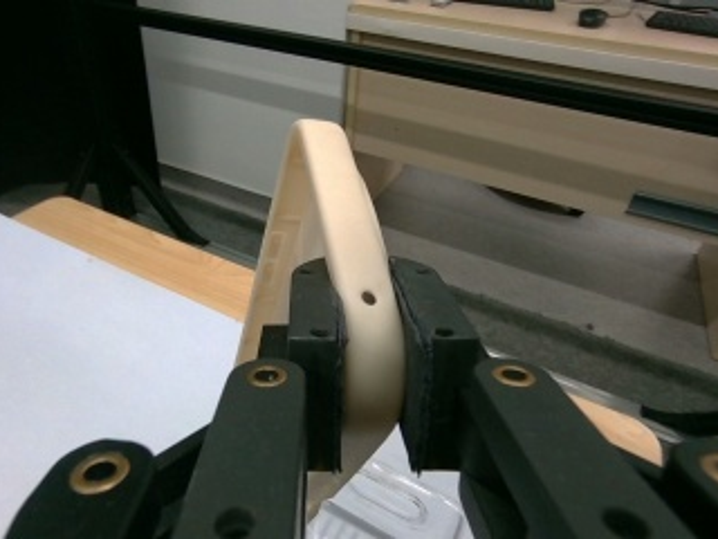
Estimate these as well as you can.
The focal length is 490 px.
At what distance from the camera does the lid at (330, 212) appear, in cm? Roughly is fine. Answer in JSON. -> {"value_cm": 12}
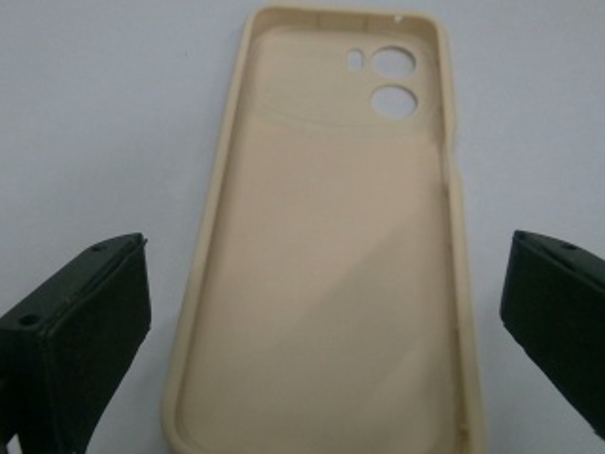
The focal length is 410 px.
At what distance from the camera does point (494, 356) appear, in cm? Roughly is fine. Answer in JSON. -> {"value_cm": 12}
